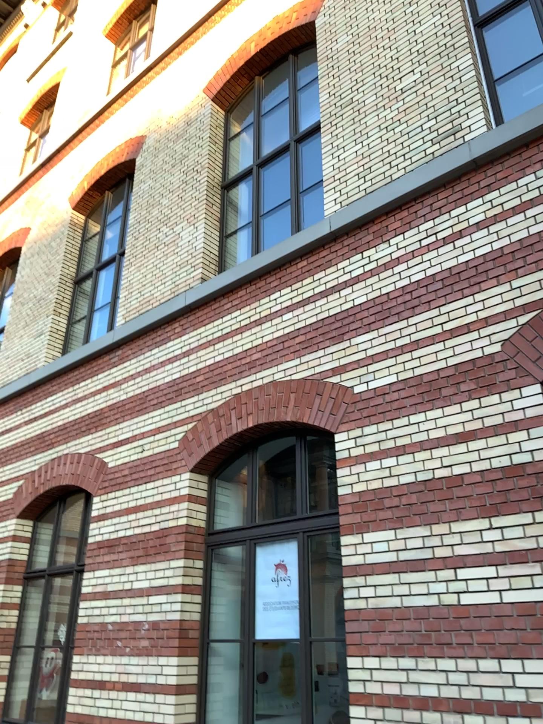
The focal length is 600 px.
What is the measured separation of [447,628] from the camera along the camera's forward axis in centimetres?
361

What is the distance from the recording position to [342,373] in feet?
15.7

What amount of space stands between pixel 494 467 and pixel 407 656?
1.29m

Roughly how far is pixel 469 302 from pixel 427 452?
3.62 feet

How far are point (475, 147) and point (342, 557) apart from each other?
323 centimetres

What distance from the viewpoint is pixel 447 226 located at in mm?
4602

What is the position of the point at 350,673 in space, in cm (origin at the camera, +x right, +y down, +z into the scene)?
(53, 212, 399)

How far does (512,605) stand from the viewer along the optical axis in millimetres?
3412

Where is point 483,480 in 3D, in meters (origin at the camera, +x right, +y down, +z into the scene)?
(1.33, 0.79, 3.75)

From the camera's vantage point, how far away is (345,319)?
494 cm

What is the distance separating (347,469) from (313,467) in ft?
1.74

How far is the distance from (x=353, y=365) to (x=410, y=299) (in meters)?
0.67

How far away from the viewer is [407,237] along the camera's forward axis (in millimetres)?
4812

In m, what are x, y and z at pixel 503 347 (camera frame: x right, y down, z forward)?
(1.54, -0.04, 3.96)

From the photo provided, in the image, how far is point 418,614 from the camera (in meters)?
3.76

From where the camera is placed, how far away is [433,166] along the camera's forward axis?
483cm

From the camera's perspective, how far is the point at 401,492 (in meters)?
4.11
